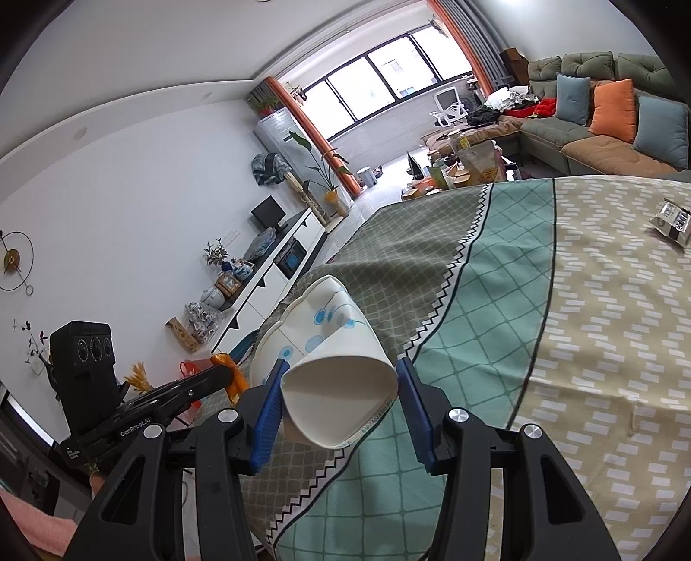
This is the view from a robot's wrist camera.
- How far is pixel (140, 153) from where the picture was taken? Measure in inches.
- 62.2 in
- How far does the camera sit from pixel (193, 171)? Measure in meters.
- 2.072 m
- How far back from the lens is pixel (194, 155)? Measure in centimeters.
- 210.7 cm
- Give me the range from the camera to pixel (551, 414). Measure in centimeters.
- 9.8 cm
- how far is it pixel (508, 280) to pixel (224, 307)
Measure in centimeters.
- 193.3 cm
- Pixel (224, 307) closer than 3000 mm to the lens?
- yes
